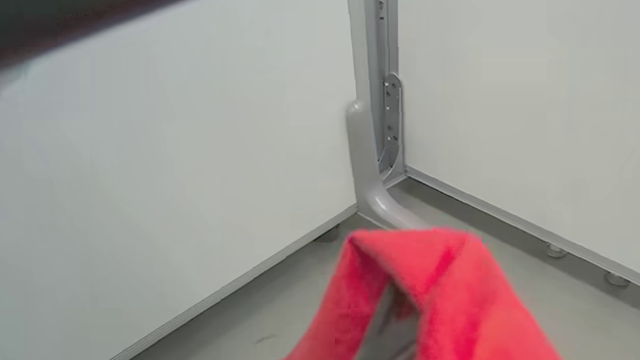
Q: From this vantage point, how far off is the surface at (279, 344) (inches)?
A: 27.0
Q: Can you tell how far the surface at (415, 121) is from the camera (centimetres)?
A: 79.4
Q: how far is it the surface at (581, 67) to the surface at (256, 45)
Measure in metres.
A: 0.365
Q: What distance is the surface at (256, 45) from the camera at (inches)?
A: 22.6
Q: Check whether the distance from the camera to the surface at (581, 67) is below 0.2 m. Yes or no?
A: no
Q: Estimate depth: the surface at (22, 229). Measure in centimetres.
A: 49.8
